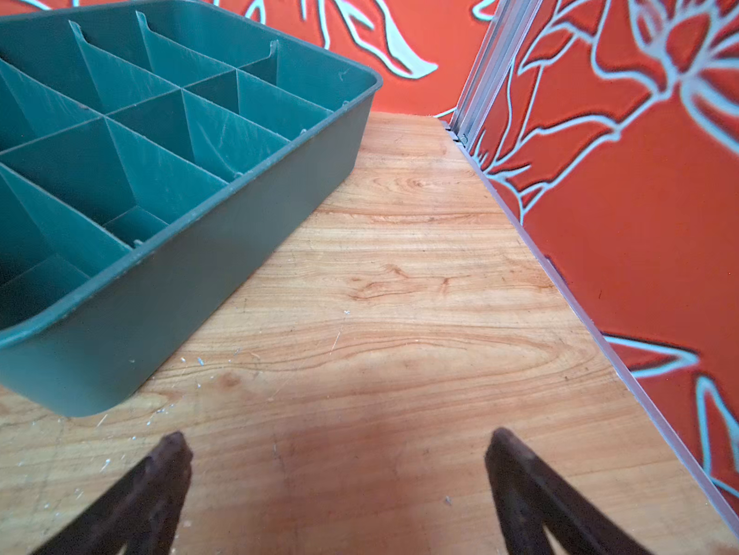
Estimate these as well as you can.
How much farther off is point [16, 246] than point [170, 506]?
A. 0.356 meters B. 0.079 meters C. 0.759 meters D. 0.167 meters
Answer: B. 0.079 meters
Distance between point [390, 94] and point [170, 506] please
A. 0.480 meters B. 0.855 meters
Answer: A. 0.480 meters
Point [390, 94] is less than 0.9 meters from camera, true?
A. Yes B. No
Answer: A. Yes
